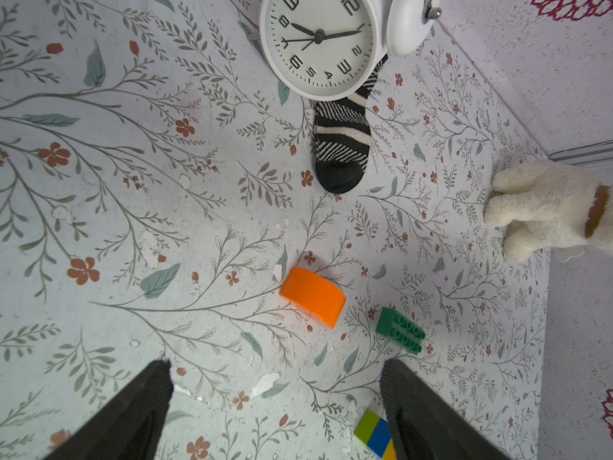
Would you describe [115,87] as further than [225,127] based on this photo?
No

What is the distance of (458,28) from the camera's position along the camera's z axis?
18.19 inches

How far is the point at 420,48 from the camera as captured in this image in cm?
38.7

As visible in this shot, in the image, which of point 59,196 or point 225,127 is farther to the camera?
point 225,127

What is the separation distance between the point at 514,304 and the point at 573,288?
10.49 inches

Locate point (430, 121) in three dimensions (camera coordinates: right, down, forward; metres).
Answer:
(0.180, -0.150, 0.398)

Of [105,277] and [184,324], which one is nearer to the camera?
[105,277]

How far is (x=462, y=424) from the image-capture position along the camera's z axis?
6.7 centimetres

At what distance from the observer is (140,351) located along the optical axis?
18.4cm

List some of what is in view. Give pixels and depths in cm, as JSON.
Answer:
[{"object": "orange dome", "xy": [313, 296], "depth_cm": 23.5}]

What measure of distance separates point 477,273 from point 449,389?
7.18 inches

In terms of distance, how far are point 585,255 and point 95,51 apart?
98.8 cm

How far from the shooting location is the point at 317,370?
0.905 ft

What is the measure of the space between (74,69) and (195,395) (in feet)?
0.810

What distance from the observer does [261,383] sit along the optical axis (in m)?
0.239

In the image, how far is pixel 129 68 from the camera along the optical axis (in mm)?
183

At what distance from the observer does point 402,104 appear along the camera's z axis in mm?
362

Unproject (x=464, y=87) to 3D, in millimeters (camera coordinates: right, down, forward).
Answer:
(259, -222, 453)
